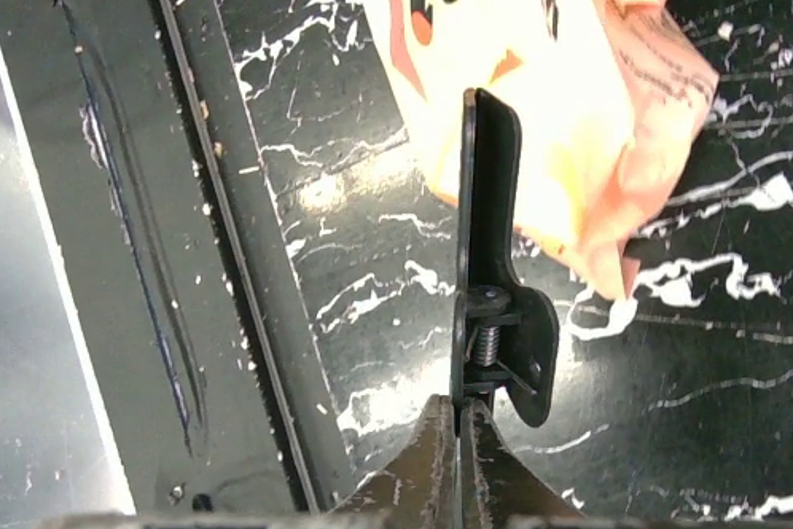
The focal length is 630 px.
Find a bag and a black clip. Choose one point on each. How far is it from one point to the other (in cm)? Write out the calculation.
Bag: pixel (562, 31), depth ~ 15.8 cm
Black clip: pixel (505, 321), depth ~ 13.9 cm
Offset in the image plane ~ 7.6 cm
Depth offset = 15.8 - 13.9 = 1.9 cm
Straight-line distance = sqrt(offset in the image plane**2 + depth offset**2) = sqrt(7.6**2 + 1.9**2) = 7.8 cm
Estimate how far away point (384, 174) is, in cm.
34.6
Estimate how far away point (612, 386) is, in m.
0.32
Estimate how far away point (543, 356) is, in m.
0.14
